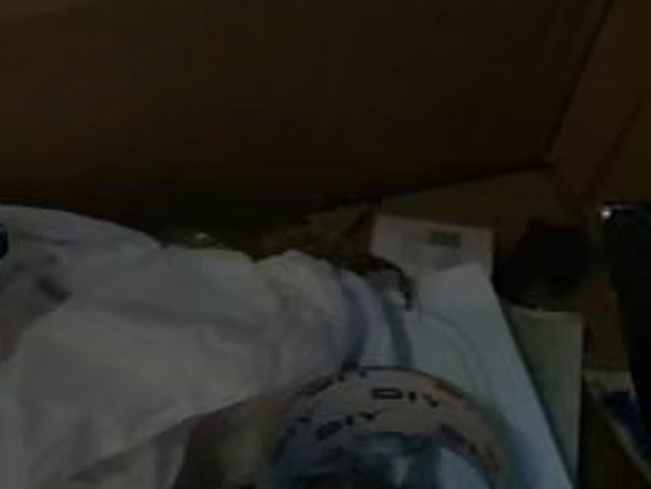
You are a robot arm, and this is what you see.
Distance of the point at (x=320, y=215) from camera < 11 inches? No.
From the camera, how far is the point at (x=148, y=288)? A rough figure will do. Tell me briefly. 13 inches.
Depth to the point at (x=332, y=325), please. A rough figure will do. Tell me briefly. 13 inches.
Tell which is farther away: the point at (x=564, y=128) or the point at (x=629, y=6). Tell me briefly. The point at (x=564, y=128).
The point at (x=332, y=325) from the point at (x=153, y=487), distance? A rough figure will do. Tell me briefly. Around 3 inches, point to point.
